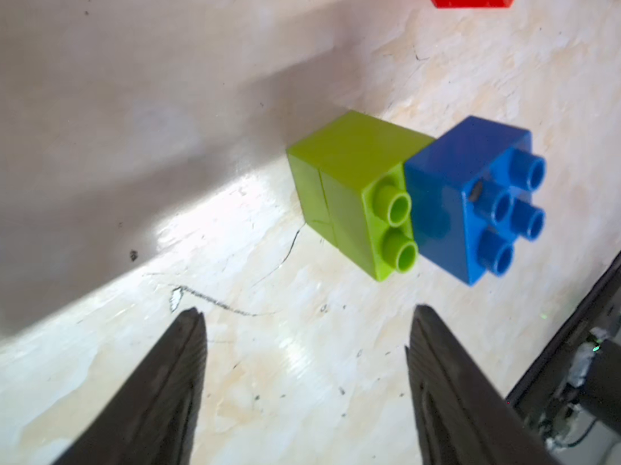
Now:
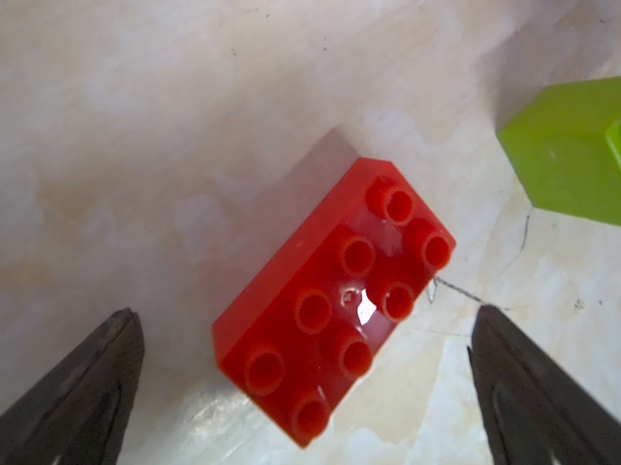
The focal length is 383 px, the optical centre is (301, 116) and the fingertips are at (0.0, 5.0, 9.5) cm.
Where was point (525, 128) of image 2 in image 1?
[309, 154]
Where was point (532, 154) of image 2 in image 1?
[311, 178]
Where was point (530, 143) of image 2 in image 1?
[311, 169]
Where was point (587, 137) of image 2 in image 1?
[348, 187]
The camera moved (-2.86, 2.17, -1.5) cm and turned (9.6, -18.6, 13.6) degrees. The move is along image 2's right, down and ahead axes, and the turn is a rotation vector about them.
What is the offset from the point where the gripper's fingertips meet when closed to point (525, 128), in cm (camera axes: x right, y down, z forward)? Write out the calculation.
Same point in image 1: (309, 154)
Lens distortion: small
Without the rotation = (309, 154) rotated by (-9.6, 18.6, -13.6) degrees = (458, 206)
Shift in y = 206 - 128 = 78 px
Pixels from centre = 206 - 116 = 90 px
Depth = (focal length × move down - pixels from centre × move ahead) / shift = (383 × 2.17 - 90 × (-1.5)) / 78 = (831.11 - (-135)) / 78 = 966.11 / 78 = 12.4 cm
Right of the camera = (x - centre x) × depth / focal length = (525 - 301) × 12.4 / 383 = 7.3 cm
Down from the camera = (y - centre y) × depth / focal length = (128 - 116) × 12.4 / 383 = 0.4 cm
From the fingertips = (right, down, depth) - fingertips = (7.3, 0.4, 12.4) - (0.0, 5.0, 9.5) = (7.3, -4.6, 2.9) cm
If I closed now, would that point be between the fingertips? no
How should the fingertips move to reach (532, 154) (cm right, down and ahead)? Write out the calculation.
Same point in image 1: (311, 178)
Lens distortion: small
Without the rotation = (311, 178) rotated by (-9.6, 18.6, -13.6) degrees = (468, 233)
Shift in y = 233 - 154 = 79 px
Pixels from centre = 233 - 116 = 117 px
Depth = (focal length × move down - pixels from centre × move ahead) / shift = (383 × 2.17 - 117 × (-1.5)) / 79 = (831.11 - (-175.5)) / 79 = 1006.61 / 79 = 12.7 cm
Right of the camera = (x - centre x) × depth / focal length = (532 - 301) × 12.7 / 383 = 7.7 cm
Down from the camera = (y - centre y) × depth / focal length = (154 - 116) × 12.7 / 383 = 1.3 cm
From the fingertips = (right, down, depth) - fingertips = (7.7, 1.3, 12.7) - (0.0, 5.0, 9.5) = (7.7, -3.7, 3.2) cm
If I closed now, would that point be between the fingertips? no
